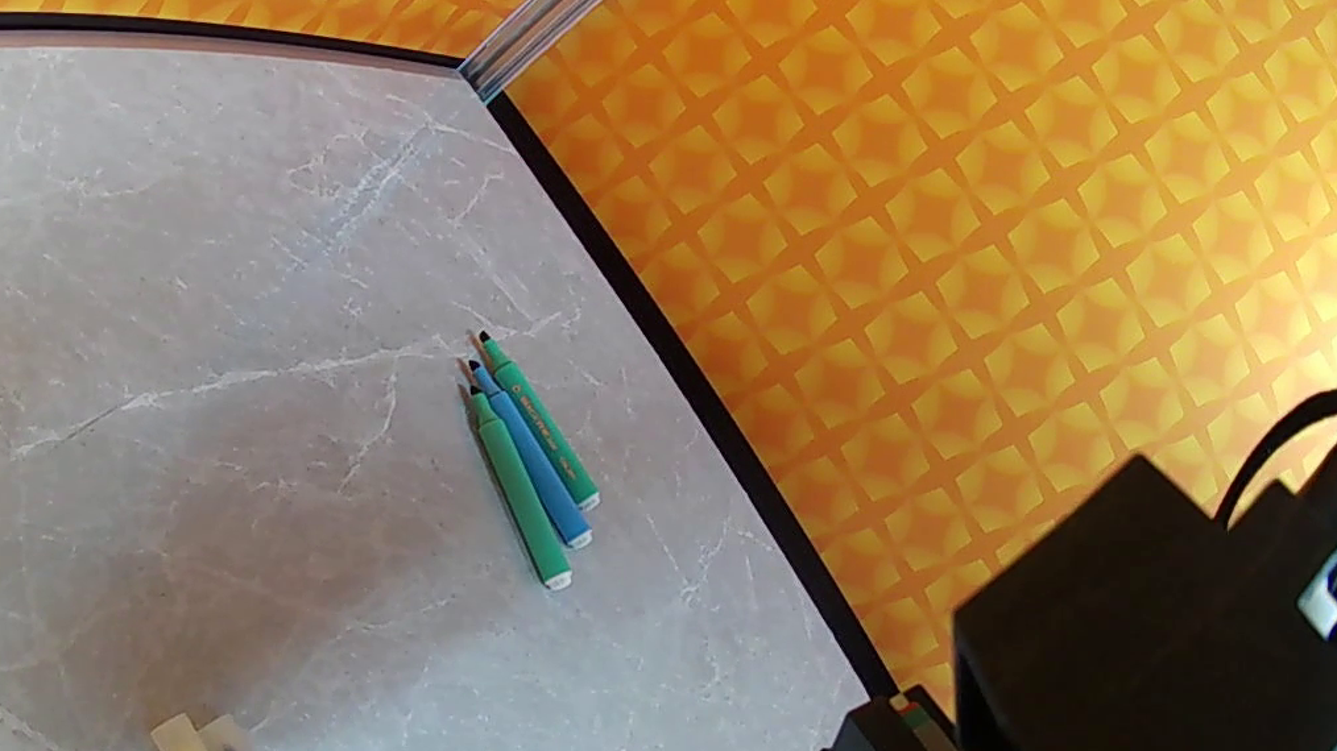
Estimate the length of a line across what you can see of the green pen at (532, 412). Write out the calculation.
Physical span ~ 12.3 cm
Edge pixels: (480, 333), (594, 506)
Span in the image = sqrt((594 - 480)**2 + (506 - 333)**2) = 207 px
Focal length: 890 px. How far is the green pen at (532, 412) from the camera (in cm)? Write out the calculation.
Depth = focal length * physical span / span in the image = 890 * 12.3 / 207 = 52.9 cm
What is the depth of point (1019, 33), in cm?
57.2
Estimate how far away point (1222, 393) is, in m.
0.57
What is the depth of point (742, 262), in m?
0.74
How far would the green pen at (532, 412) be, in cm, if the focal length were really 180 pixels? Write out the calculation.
Depth = focal length * physical span / span in the image = 180 * 12.3 / 207 = 10.7 cm
